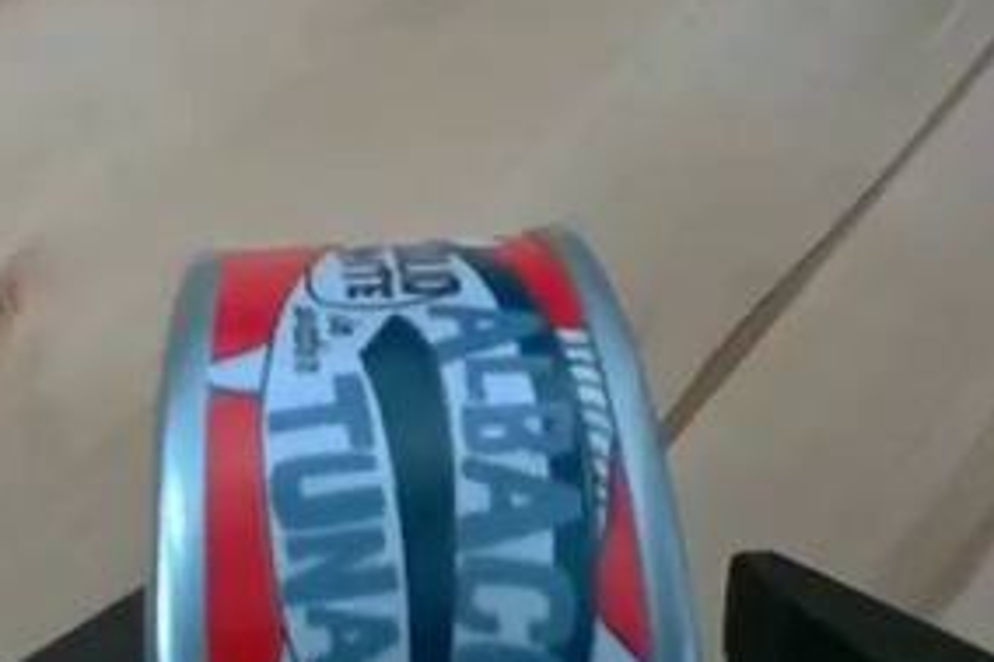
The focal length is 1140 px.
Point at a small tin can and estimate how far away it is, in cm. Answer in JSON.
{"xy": [425, 649], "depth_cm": 7.0}
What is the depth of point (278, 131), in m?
0.17
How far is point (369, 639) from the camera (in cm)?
7.1
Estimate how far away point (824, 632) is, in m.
0.09
